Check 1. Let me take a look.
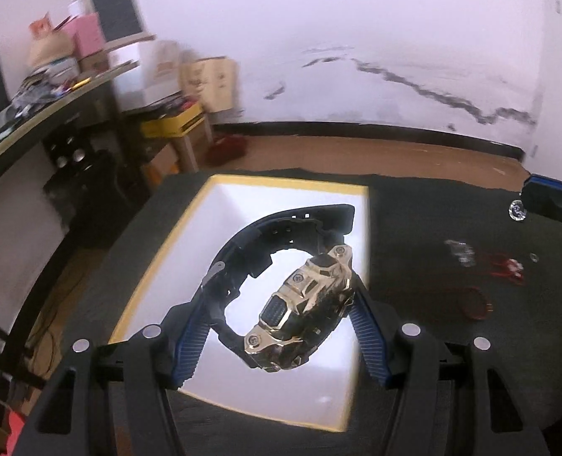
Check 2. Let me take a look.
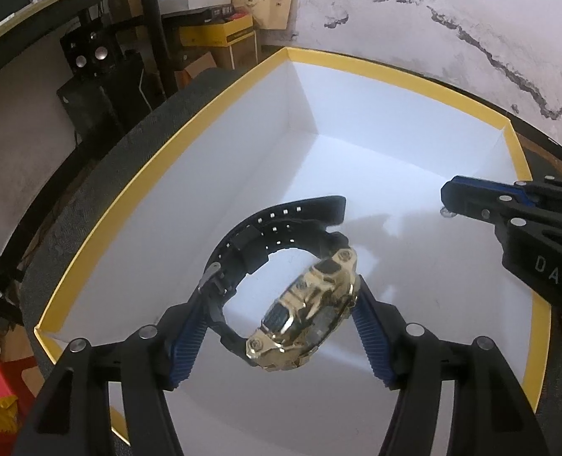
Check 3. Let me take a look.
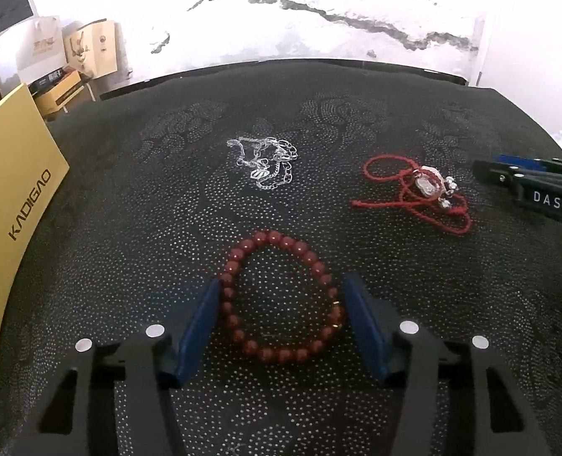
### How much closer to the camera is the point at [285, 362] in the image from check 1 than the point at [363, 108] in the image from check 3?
14.4 cm

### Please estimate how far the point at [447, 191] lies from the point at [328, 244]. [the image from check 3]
approximately 10.0 cm

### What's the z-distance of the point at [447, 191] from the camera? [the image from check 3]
approximately 15.3 cm

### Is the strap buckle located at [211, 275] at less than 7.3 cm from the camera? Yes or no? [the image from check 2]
no

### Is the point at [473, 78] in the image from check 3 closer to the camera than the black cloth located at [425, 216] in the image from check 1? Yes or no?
no

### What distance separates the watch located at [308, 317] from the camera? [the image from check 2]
approximately 7.4 cm

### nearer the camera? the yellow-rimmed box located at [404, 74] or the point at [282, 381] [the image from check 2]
the point at [282, 381]

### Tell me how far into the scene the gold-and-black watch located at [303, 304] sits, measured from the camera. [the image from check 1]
approximately 8.2 cm

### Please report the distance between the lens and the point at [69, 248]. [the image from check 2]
approximately 21.6 cm

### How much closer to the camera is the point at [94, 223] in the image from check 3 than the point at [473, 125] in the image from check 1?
116.3 cm

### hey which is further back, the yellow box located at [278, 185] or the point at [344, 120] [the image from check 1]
the point at [344, 120]

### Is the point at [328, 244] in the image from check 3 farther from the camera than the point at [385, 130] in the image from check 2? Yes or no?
no

